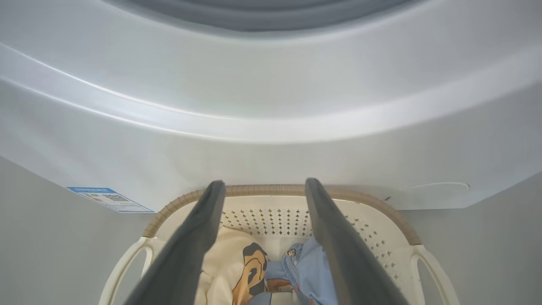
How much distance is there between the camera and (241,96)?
0.515 ft

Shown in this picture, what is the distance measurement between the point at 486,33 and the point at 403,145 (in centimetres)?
9.2

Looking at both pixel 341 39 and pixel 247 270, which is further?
pixel 247 270

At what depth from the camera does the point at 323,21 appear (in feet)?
0.364

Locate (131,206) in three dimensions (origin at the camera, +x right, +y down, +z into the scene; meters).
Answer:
(-0.216, 0.091, 0.317)

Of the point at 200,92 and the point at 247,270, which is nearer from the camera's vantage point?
the point at 200,92

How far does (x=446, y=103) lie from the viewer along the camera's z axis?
14.4cm

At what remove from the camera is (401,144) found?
6.96 inches

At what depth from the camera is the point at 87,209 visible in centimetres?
37.5

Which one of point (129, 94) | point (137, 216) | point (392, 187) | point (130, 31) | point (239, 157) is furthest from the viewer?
point (137, 216)

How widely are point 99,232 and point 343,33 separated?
0.477 meters

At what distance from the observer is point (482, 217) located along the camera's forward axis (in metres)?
0.333

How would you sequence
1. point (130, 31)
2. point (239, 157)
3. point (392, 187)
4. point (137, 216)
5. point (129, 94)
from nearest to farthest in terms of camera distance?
point (130, 31) < point (129, 94) < point (239, 157) < point (392, 187) < point (137, 216)

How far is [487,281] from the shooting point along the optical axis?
0.936 feet

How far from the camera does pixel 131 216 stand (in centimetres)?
37.5

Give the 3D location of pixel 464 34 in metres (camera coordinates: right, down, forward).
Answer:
(0.113, -0.067, 0.116)

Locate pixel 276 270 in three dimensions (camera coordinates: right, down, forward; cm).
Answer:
(0.7, 17.9, 30.2)

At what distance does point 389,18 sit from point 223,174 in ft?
0.632

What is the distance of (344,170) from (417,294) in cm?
13.6

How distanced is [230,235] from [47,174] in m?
0.234

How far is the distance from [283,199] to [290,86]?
0.496 feet

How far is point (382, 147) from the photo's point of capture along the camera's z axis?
181 millimetres

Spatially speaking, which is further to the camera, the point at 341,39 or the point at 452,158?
the point at 452,158
